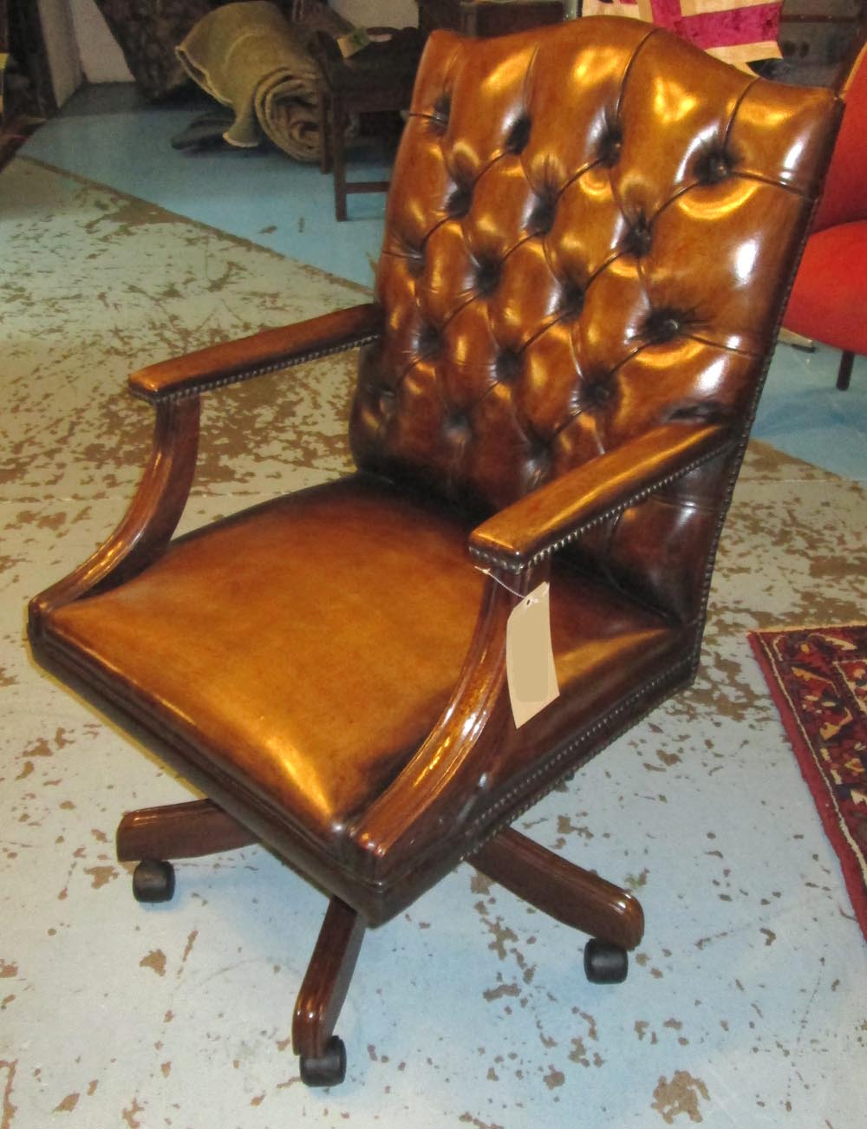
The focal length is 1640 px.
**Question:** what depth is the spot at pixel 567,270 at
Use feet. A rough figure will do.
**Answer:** 6

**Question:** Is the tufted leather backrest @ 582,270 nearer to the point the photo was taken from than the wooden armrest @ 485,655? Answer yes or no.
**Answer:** no

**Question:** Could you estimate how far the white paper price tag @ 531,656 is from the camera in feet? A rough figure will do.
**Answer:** 5

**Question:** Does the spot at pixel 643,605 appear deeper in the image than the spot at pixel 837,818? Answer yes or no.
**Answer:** no

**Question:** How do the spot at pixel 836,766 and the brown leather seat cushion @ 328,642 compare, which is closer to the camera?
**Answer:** brown leather seat cushion @ 328,642

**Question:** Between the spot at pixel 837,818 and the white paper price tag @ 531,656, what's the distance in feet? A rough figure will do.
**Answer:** 2

